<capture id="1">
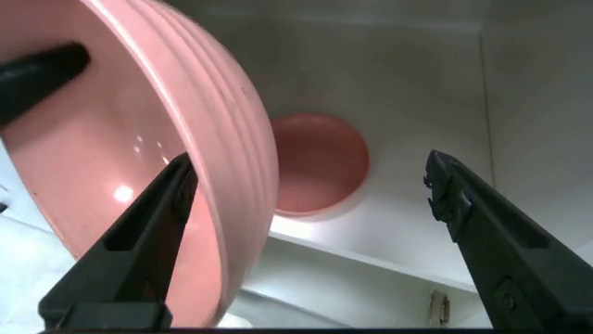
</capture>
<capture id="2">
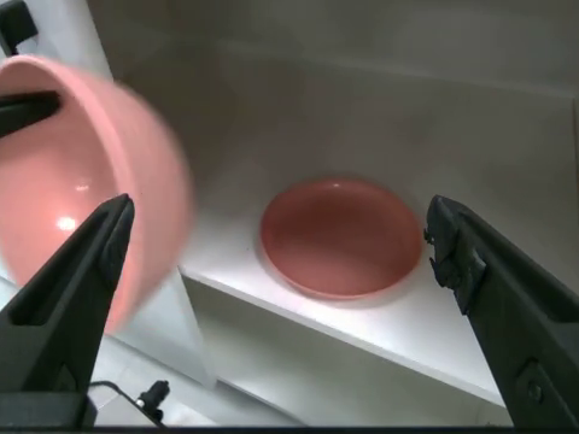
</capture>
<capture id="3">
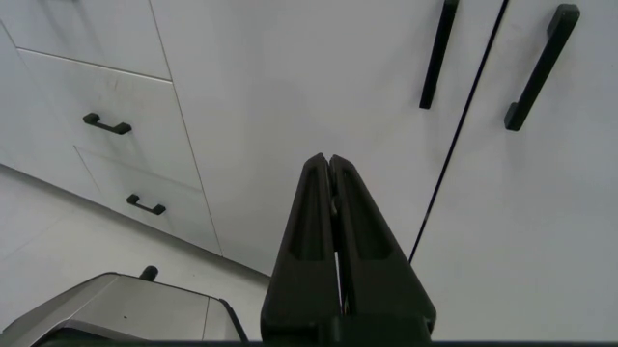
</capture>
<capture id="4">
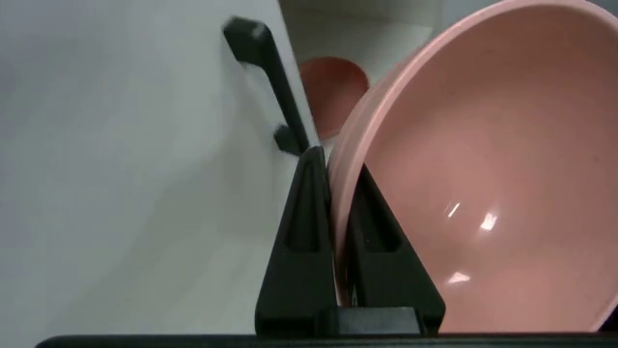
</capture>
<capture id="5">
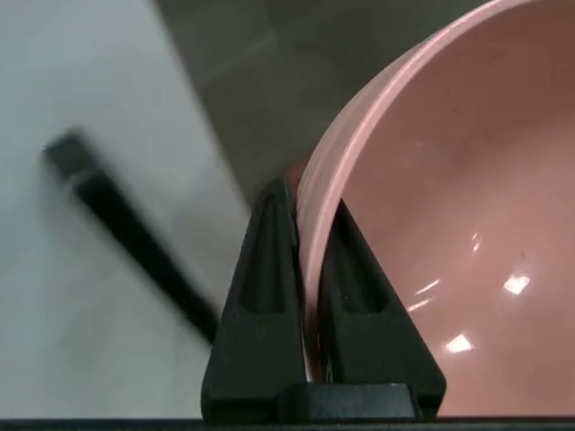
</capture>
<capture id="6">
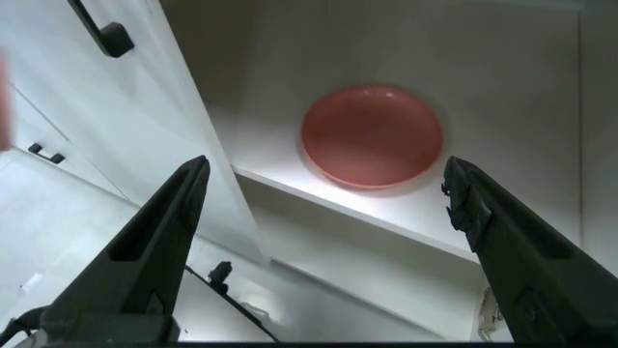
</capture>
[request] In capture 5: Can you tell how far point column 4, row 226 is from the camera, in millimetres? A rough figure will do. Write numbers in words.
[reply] one hundred four millimetres
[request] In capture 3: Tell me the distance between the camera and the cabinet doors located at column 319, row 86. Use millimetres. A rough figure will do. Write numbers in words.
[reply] three hundred seventy millimetres
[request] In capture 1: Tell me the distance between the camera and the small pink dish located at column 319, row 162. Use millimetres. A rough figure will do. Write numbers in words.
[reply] three hundred eighty-two millimetres
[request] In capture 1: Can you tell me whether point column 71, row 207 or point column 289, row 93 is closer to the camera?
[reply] point column 71, row 207
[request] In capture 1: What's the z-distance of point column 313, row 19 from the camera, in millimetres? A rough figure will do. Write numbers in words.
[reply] six hundred twenty-eight millimetres
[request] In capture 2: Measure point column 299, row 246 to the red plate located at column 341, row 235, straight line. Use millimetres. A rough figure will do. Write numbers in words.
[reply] forty-eight millimetres
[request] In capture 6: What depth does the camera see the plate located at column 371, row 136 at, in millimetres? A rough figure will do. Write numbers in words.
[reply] three hundred seventy-nine millimetres
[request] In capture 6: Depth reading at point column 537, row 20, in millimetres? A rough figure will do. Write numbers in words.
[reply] five hundred four millimetres
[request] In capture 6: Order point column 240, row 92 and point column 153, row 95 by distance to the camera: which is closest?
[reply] point column 153, row 95
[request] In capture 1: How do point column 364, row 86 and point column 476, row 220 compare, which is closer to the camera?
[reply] point column 476, row 220
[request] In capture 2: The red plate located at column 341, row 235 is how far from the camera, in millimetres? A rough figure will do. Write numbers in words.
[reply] four hundred eighteen millimetres
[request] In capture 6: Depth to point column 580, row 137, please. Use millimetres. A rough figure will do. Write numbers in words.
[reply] three hundred sixty-one millimetres
